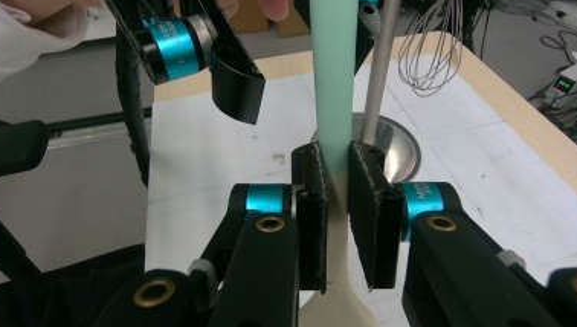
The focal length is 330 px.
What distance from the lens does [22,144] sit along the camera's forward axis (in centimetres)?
45.4

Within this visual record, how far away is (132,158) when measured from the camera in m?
1.289

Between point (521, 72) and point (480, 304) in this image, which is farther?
point (521, 72)

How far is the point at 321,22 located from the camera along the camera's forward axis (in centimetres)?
7.9

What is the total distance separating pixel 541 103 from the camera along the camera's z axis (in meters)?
1.428

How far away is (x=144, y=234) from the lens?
108.0 centimetres

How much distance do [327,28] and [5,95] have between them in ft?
6.676

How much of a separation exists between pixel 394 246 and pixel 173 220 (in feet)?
1.155

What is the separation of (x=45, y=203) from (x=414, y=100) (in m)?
1.260

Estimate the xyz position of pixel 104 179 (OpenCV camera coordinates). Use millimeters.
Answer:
(-668, 58, 1231)

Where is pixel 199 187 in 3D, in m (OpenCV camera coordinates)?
(-0.110, 0.029, 0.418)

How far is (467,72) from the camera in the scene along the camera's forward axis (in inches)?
22.28

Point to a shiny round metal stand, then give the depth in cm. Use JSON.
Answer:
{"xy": [393, 141], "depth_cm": 44.2}

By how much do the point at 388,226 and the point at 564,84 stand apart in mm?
1732

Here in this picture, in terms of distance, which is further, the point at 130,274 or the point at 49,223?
the point at 49,223

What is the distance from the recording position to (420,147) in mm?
444

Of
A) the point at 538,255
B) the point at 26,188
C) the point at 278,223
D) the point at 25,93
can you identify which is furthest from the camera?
the point at 25,93

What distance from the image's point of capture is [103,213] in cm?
114.1

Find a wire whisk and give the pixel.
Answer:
[431, 49]
